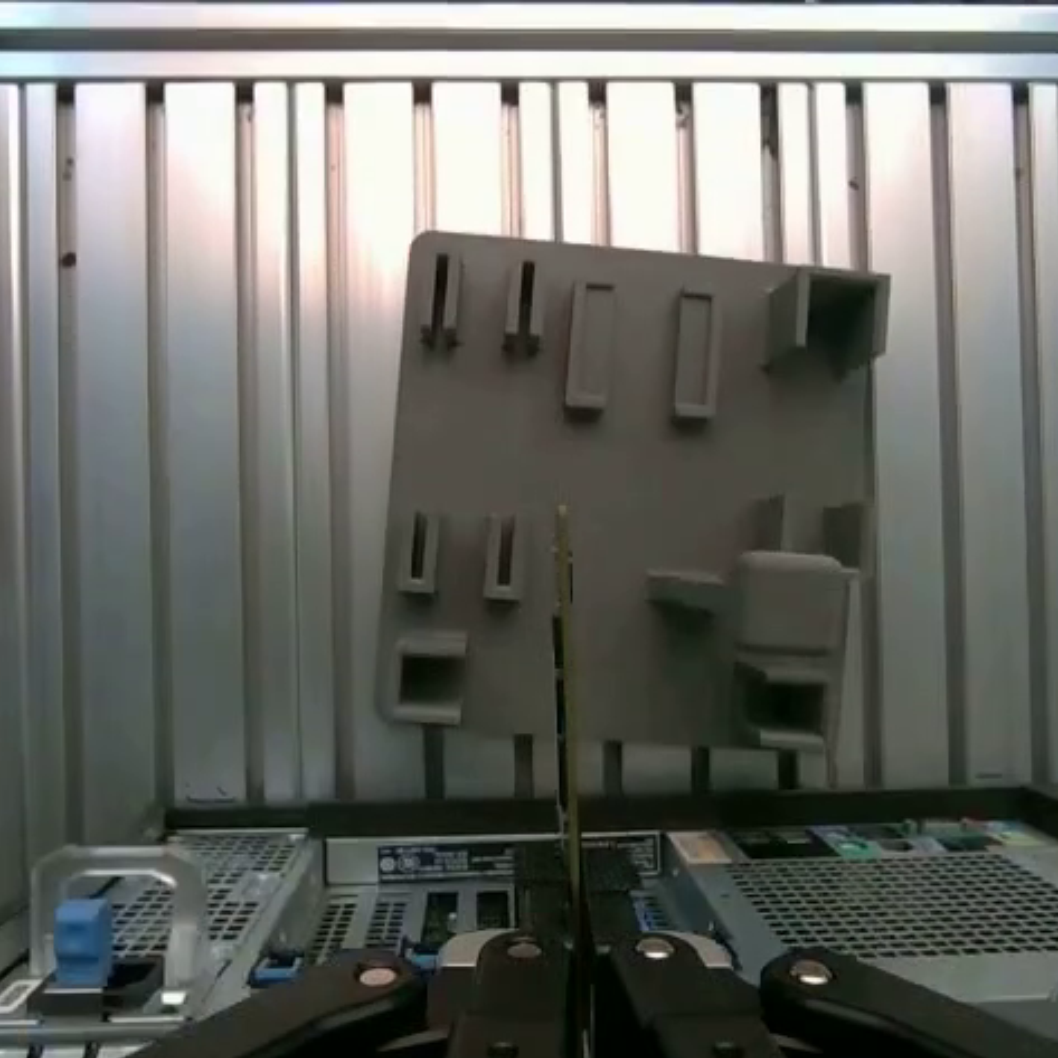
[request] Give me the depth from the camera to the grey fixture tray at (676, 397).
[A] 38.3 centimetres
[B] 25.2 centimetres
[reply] A
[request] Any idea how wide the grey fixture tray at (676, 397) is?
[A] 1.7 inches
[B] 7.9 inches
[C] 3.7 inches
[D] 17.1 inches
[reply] B
